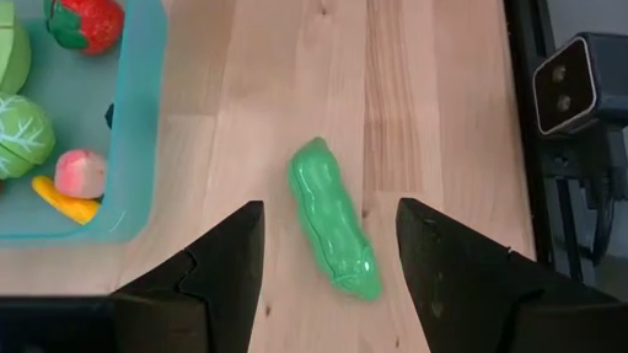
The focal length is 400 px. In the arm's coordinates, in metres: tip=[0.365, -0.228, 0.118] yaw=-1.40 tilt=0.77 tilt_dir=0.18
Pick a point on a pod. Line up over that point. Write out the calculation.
Pod: at (333, 219)
Spot straight below the gripper: (307, 275)
Gap right in the picture ≈ 0.012 m
Gap up in the picture ≈ 0.022 m
Picture right, in the arm's axes = (cos(yaw), sin(yaw)) = (cos(-1.40), sin(-1.40)) = (0.170, -0.985)
Picture up, in the arm's axes = (-sin(yaw), cos(yaw)) = (0.985, 0.170)
Move = gap right * picture right + gap up * picture up = 0.012 * (0.170, -0.985) + 0.022 * (0.985, 0.170) = (0.024, -0.008) m
Target = tip + move = (0.365, -0.228) + (0.024, -0.008) = (0.389, -0.236) m
Distance to move = sqrt(0.024^2 + (-0.008)^2) = 0.025 m
Lined up before moving (within 0.02 m)? 0.025 >= 0.02, so no
